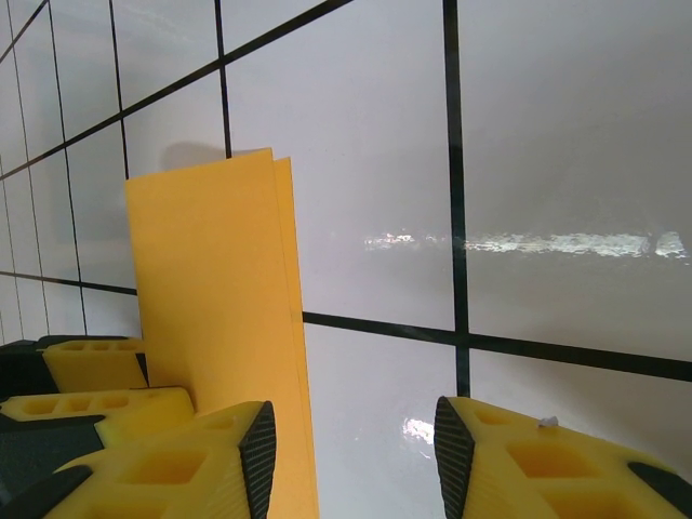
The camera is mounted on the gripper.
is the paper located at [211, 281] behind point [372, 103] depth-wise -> yes
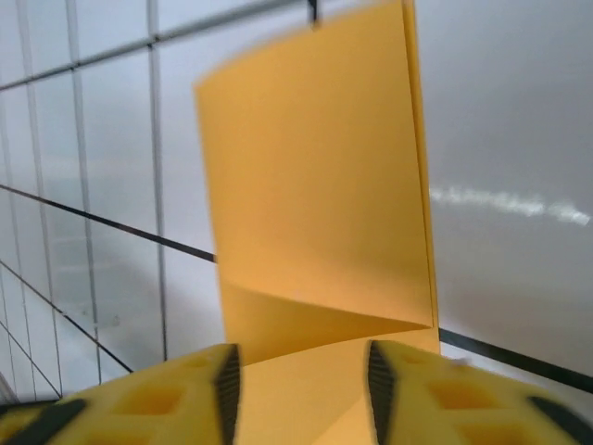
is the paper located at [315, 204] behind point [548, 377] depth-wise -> yes
